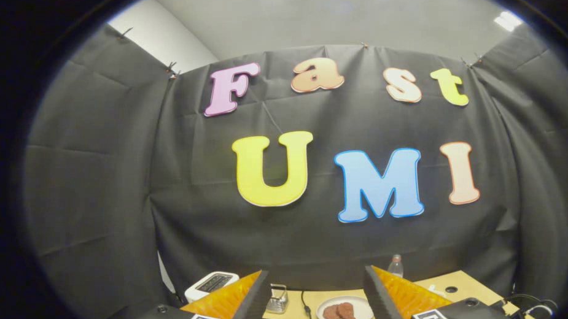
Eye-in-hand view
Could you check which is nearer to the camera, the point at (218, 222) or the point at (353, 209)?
the point at (353, 209)
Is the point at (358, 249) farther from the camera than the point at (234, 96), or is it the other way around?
the point at (234, 96)
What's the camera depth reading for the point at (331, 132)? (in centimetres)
78.0 cm
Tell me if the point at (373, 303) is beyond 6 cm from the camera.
yes
